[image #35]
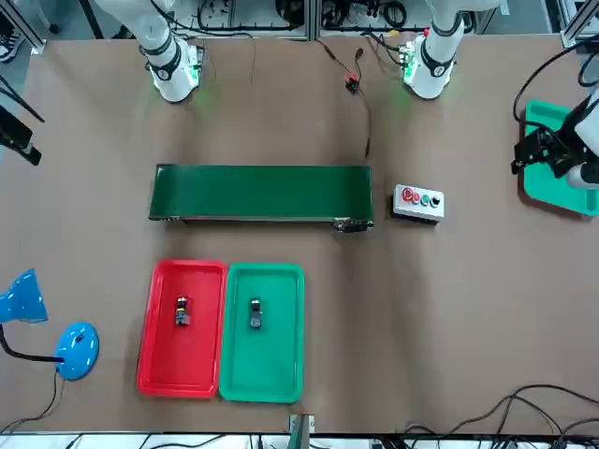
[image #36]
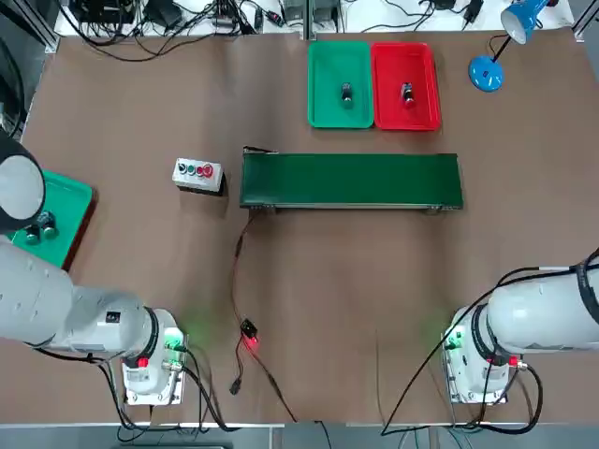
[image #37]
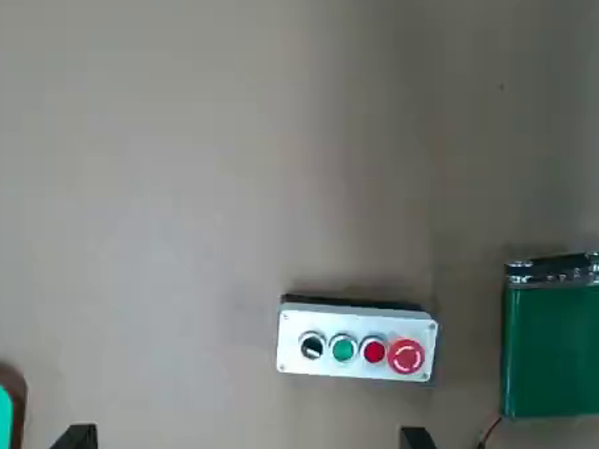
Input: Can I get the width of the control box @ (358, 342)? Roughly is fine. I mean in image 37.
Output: 80 millimeters
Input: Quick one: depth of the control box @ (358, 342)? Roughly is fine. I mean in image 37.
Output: 549 millimeters
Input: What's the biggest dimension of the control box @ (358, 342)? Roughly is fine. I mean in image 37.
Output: 171 millimeters
